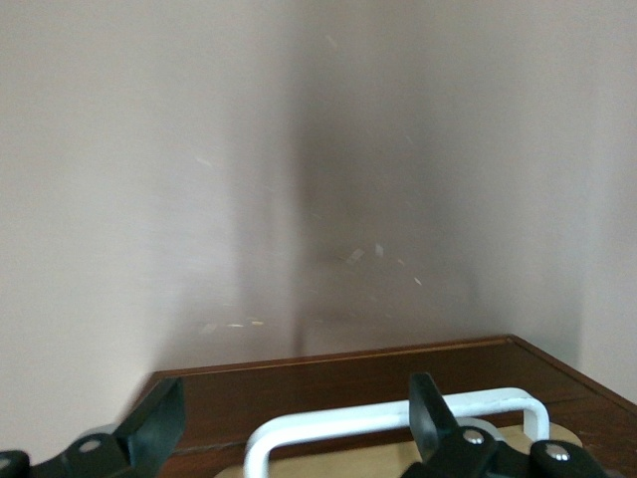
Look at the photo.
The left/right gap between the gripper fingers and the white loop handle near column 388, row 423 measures 4.6 cm right.
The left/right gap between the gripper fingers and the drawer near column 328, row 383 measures 1.6 cm right.
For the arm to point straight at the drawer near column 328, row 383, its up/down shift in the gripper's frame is 6.3 cm down.
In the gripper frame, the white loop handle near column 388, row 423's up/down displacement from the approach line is 3.8 cm down.
